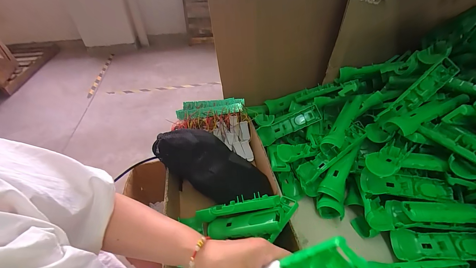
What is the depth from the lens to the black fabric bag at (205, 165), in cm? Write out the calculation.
Opposite edges: (160, 133), (252, 197)
Actual span parallel to the image plane ~ 26.0 cm
Apparent span = sqrt((252 - 160)**2 + (197 - 133)**2) = 112 px
Focal length ~ 220 px
Depth = focal length * actual span / apparent span = 220 * 26.0 / 112 = 51.1 cm
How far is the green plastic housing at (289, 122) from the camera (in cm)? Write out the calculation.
Opposite edges: (260, 138), (318, 109)
Actual span parallel to the image plane ~ 17.0 cm
Apparent span = sqrt((318 - 260)**2 + (138 - 109)**2) = 65 px
Depth = focal length * actual span / apparent span = 220 * 17.0 / 65 = 57.5 cm
